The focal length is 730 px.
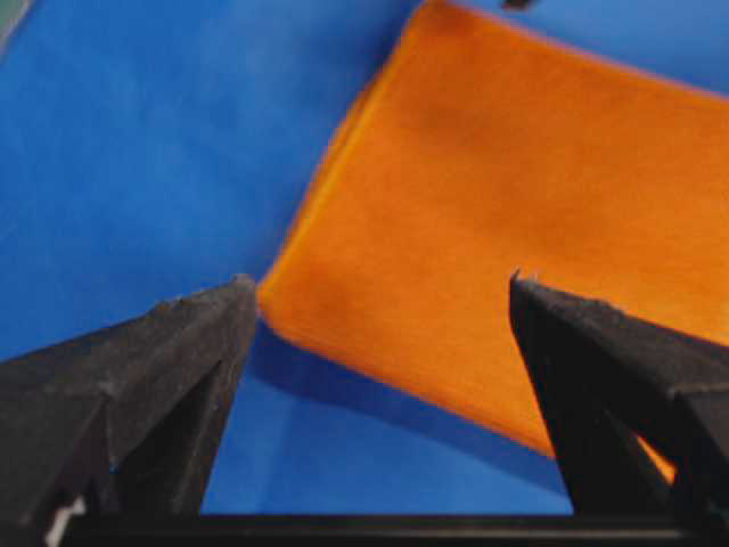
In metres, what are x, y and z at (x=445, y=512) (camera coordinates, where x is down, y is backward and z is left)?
(0.077, -0.227, -0.029)

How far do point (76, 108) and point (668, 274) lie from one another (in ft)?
0.770

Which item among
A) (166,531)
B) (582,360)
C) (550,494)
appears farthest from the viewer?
(550,494)

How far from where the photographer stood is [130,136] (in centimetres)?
28.7

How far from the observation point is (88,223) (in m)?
0.271

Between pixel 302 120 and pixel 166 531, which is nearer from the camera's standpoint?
pixel 166 531

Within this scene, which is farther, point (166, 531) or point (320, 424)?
point (320, 424)

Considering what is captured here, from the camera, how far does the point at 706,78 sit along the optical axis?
11.26 inches

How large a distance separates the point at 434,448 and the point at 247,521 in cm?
17.0

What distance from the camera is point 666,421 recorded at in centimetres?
8.6

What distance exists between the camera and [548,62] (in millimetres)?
288

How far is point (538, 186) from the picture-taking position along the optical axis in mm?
267

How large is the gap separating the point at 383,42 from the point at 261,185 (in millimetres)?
83

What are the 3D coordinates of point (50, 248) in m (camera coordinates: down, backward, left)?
(-0.007, -0.267, 0.112)

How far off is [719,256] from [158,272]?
0.196 m

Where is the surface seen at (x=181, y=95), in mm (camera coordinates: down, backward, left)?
(-70, -295, 70)

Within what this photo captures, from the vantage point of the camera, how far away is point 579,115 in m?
0.278

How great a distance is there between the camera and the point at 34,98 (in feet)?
0.970

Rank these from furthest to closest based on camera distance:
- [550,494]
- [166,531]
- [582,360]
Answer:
[550,494] → [582,360] → [166,531]

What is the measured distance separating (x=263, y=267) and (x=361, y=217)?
40 mm

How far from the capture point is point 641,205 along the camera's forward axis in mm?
259

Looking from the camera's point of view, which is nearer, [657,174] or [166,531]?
[166,531]

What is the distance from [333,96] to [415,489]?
156 mm
